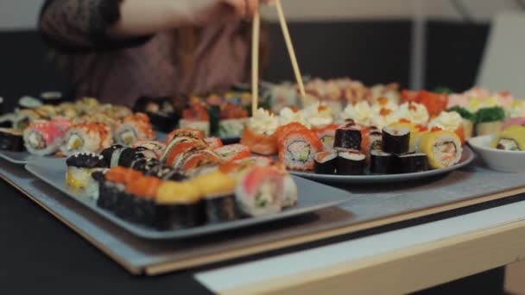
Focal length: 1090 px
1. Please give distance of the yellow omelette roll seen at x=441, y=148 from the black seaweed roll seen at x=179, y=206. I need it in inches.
14.3
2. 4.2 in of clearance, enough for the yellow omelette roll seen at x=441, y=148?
Yes
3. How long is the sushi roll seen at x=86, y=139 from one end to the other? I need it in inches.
2.3
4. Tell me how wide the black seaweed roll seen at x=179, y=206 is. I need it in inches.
1.6
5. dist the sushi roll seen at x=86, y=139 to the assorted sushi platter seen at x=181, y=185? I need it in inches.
13.6
